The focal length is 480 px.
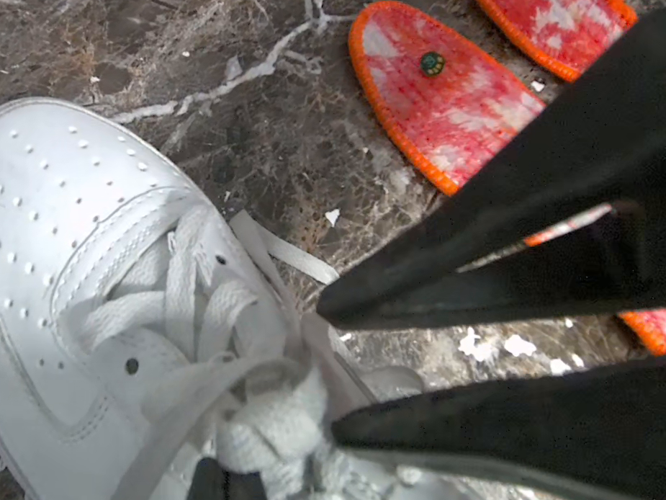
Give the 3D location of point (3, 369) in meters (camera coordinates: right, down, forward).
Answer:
(-0.095, 0.033, 0.126)

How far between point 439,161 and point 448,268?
0.526 feet

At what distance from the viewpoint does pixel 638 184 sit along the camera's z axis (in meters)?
0.085

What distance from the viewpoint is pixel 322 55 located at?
251mm

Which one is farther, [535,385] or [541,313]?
[541,313]

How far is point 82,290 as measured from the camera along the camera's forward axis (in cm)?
13.0

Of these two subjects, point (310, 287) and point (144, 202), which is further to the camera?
point (310, 287)

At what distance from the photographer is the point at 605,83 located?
0.081 m

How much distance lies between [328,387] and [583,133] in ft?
0.215

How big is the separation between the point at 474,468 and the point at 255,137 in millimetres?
174

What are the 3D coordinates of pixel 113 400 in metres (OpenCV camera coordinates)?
(-0.059, 0.038, 0.123)

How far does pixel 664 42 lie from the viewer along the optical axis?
7.7 centimetres

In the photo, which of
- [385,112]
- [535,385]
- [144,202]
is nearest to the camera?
[535,385]

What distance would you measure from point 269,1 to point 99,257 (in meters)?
0.175

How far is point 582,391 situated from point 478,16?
0.888 ft

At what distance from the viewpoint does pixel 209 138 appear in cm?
21.6

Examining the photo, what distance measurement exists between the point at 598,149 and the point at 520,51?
0.816ft

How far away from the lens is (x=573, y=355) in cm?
26.0

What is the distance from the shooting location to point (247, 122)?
0.739 ft

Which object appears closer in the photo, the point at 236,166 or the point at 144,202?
the point at 144,202

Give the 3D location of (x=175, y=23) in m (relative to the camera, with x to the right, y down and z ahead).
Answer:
(-0.079, -0.106, 0.223)

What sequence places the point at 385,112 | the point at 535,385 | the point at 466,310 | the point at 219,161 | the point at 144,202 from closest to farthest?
the point at 535,385
the point at 466,310
the point at 144,202
the point at 219,161
the point at 385,112

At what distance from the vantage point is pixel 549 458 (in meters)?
0.073
